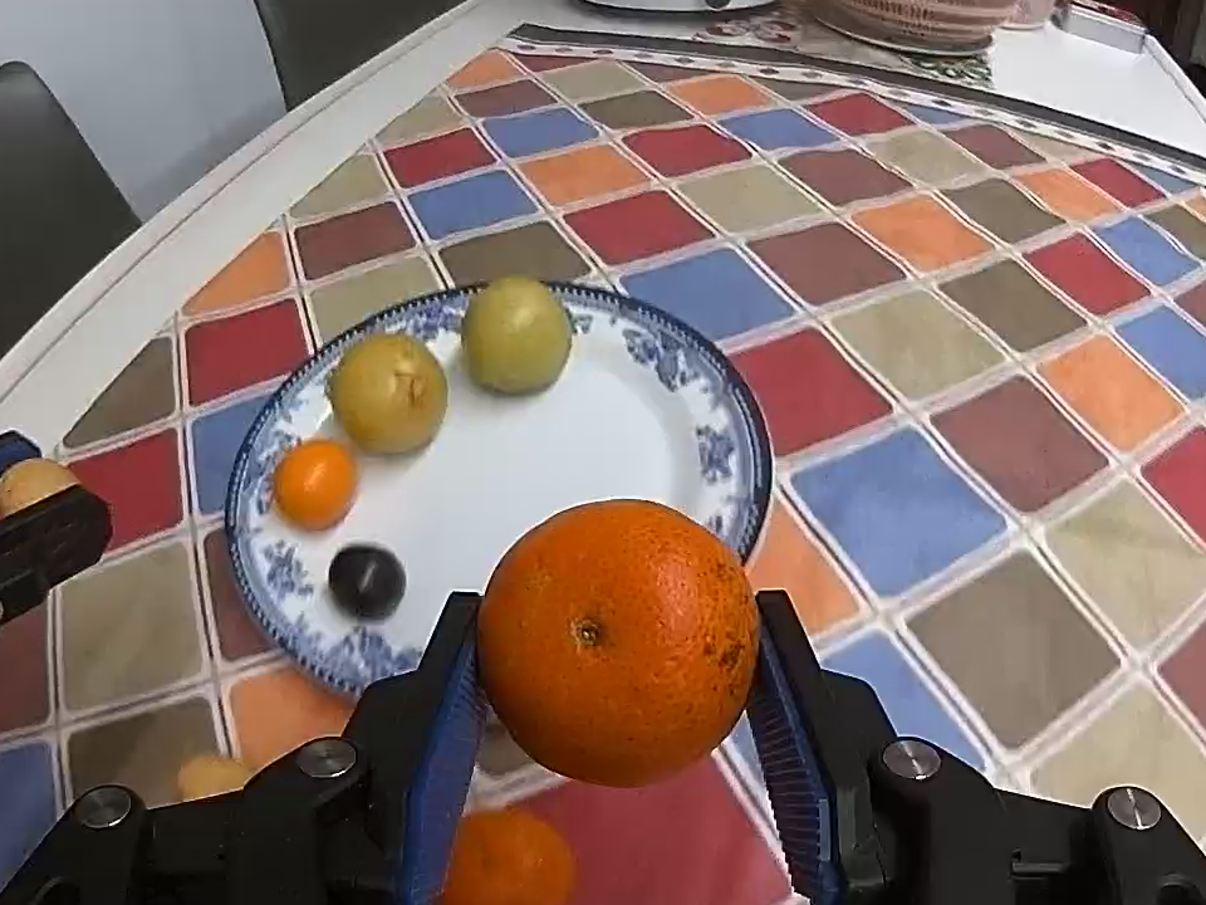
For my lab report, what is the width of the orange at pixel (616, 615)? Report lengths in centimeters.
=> My estimate is 3.7 centimeters.
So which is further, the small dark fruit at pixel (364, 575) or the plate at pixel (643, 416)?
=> I think the plate.
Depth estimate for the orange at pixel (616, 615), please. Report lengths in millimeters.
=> Roughly 93 millimeters.
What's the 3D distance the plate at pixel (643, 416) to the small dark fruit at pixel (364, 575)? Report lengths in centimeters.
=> Approximately 13.2 centimeters.
